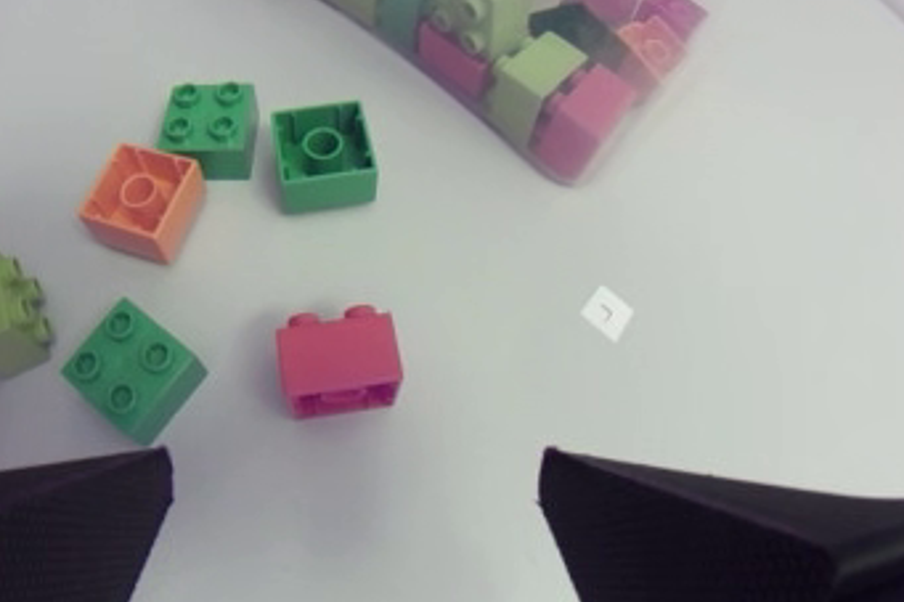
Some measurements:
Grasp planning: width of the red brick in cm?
3.2 cm

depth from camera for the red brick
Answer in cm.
15.8 cm

